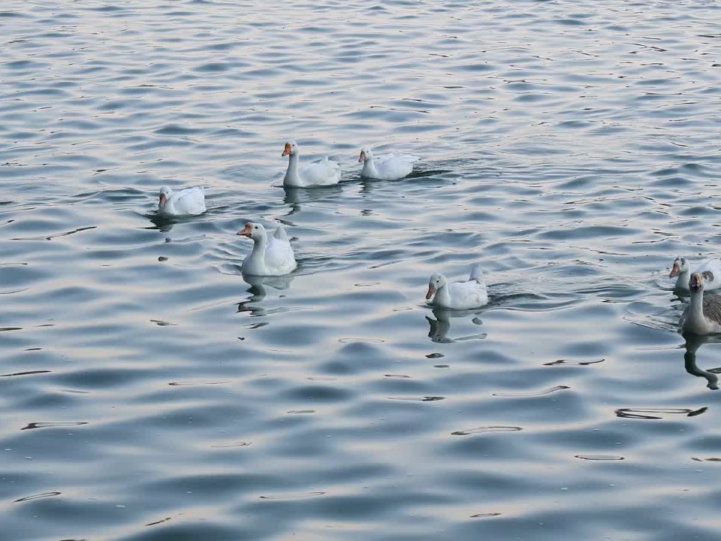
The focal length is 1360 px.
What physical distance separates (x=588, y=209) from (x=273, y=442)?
27.7 feet

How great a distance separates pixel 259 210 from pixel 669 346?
7316 mm

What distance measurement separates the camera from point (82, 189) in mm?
19871

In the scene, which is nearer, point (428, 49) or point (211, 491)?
point (211, 491)

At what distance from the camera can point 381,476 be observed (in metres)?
11.1

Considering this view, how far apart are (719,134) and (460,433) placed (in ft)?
41.6

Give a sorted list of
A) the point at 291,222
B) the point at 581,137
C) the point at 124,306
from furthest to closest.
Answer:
the point at 581,137 > the point at 291,222 > the point at 124,306

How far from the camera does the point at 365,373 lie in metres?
13.3

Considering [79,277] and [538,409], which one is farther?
[79,277]

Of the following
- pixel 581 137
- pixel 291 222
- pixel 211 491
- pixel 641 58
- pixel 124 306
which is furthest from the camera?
pixel 641 58

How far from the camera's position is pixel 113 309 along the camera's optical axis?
15.2m

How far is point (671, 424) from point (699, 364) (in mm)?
1728

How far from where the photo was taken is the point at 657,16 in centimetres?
3387

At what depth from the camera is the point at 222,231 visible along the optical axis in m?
18.6

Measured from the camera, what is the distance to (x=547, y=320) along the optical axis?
48.6 ft

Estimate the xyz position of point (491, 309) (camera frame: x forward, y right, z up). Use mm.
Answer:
(15318, 1467, -433)

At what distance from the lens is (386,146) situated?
74.1 feet

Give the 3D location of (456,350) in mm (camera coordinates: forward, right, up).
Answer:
(14074, 985, -824)

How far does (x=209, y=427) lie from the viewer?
12070mm

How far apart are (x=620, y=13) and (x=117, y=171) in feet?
58.5

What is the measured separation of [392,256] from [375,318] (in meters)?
2.24

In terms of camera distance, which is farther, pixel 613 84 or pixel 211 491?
pixel 613 84

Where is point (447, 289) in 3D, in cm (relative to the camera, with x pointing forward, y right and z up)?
(1505, 95, -21)
